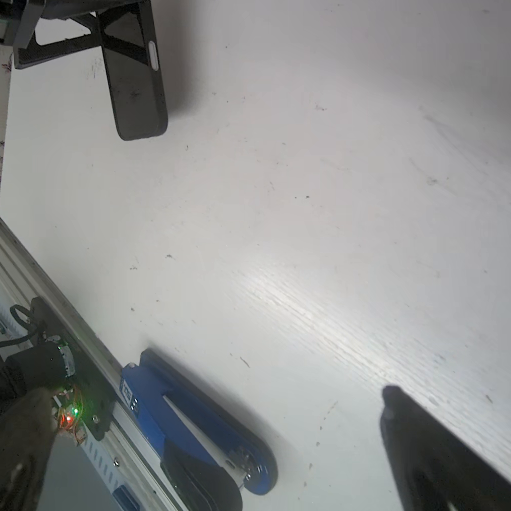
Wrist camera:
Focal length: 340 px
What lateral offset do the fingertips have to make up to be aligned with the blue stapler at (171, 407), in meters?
left: 0.04
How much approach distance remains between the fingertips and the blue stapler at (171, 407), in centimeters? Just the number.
14
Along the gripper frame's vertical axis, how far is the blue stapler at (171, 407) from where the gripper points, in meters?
down: 0.19
